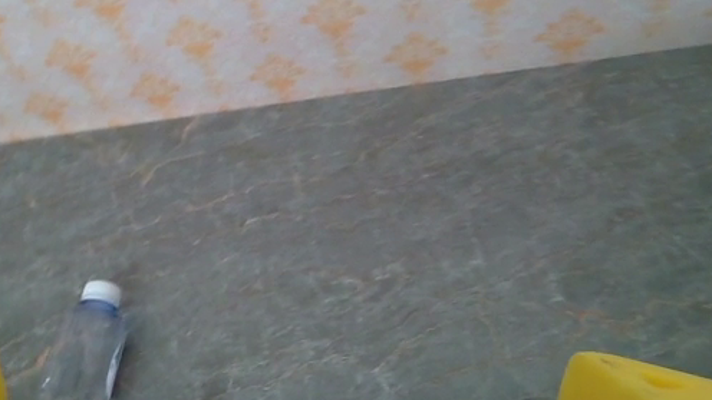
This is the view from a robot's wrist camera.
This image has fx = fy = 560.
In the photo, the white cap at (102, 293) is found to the left of the gripper.
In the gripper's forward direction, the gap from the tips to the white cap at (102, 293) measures 309 mm.
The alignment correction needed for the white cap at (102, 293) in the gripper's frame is 150 mm to the left and 229 mm down.
